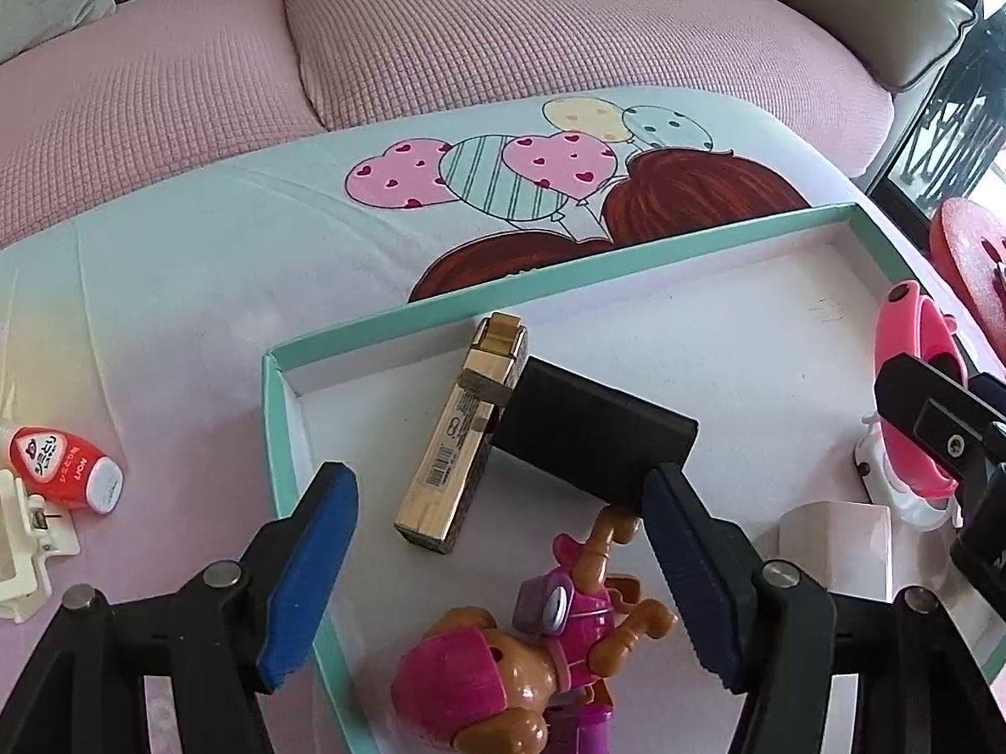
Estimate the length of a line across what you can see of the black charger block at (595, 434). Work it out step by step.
Actual span: about 2.8 cm
Edges: (575, 487), (613, 388)
Span in the image = sqrt((613 - 575)^2 + (487 - 388)^2) = 106 px
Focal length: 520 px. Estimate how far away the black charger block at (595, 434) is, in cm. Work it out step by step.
Depth = focal length * actual span / span in the image = 520 * 2.8 / 106 = 13.7 cm
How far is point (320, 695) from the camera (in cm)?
12.4
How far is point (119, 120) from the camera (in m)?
0.29
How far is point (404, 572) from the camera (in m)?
0.15
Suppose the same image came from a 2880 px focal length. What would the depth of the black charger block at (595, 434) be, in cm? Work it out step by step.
Depth = focal length * actual span / span in the image = 2880 * 2.8 / 106 = 76.1 cm
